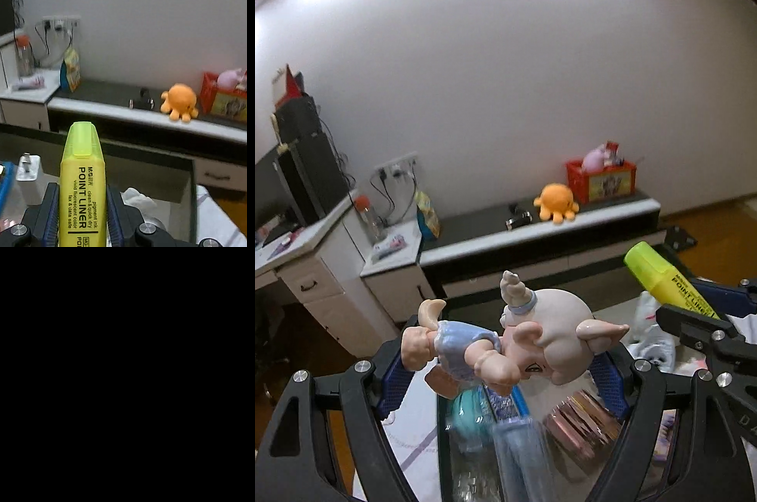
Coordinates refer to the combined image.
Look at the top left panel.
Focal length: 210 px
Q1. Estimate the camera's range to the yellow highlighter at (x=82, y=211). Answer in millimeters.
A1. 98 mm

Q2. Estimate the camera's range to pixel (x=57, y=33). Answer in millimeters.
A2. 1120 mm

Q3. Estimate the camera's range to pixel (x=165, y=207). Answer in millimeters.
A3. 240 mm

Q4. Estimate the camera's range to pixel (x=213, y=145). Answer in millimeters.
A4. 952 mm

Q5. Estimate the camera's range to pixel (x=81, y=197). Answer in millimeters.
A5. 102 mm

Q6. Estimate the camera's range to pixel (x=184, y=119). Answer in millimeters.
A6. 953 mm

